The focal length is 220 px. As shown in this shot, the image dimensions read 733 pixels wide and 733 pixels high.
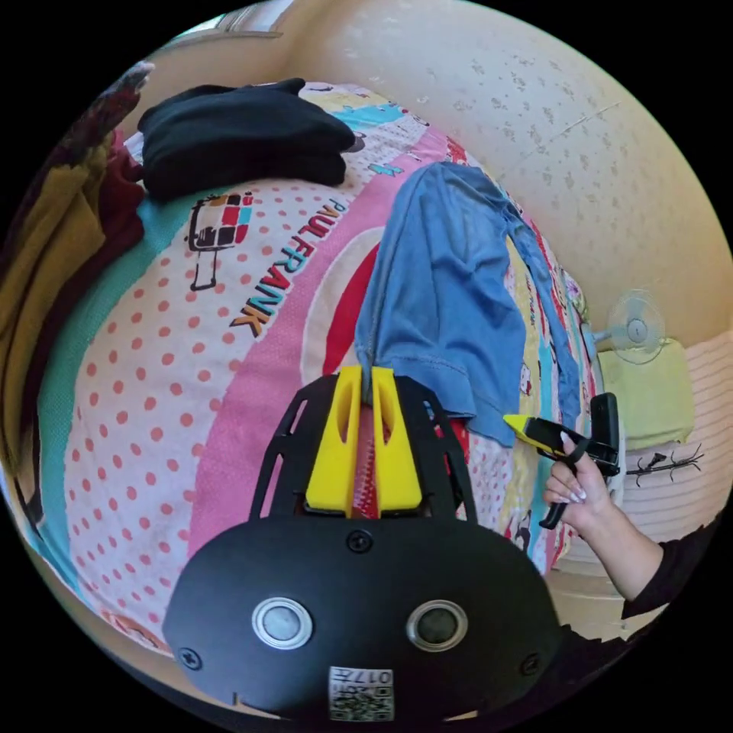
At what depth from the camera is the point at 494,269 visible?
0.287 m

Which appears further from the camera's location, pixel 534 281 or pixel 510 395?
pixel 534 281

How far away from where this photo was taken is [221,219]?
12.8cm

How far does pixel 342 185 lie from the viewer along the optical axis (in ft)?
0.668

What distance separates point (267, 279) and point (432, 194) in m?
0.287

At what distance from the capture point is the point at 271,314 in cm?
14.3

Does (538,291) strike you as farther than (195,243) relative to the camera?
Yes

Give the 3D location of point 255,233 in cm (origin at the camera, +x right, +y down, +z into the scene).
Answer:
(-9.5, -11.9, 14.4)

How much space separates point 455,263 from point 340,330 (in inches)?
6.78

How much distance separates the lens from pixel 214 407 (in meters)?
0.116

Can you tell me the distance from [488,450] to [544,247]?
1260 mm

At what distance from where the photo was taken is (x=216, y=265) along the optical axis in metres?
0.125

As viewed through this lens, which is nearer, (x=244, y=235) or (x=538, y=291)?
(x=244, y=235)

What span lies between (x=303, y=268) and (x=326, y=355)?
0.076 meters

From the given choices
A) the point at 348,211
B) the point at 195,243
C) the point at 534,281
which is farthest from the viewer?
the point at 534,281

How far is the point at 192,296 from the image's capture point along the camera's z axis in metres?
0.114

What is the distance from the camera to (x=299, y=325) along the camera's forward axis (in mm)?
153

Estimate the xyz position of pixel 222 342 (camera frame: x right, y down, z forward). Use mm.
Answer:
(-97, -22, 124)

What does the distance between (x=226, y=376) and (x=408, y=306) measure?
0.152 meters

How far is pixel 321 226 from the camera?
0.576 ft

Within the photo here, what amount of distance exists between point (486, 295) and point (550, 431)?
0.632 ft

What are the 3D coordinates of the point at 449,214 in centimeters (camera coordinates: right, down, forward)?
(12.2, -24.3, 26.2)

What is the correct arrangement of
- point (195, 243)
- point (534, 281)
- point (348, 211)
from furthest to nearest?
point (534, 281)
point (348, 211)
point (195, 243)
